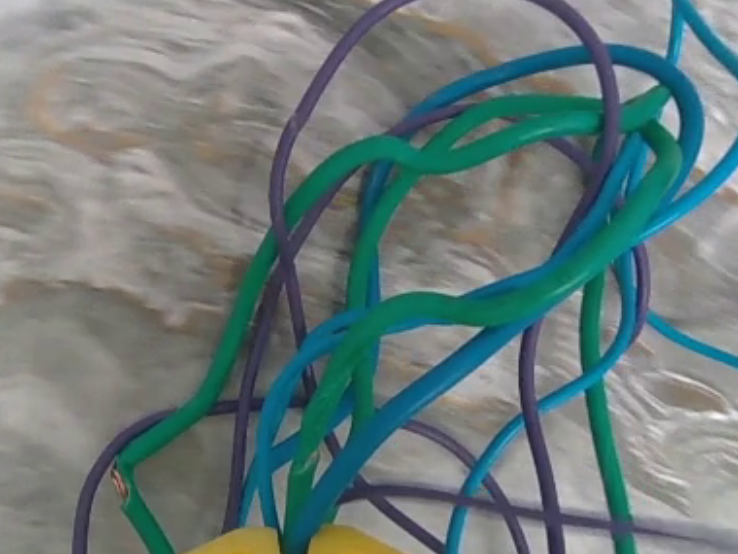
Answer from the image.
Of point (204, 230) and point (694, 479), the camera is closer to point (204, 230).
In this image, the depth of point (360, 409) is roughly 11.0cm.
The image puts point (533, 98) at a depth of 12.3cm.
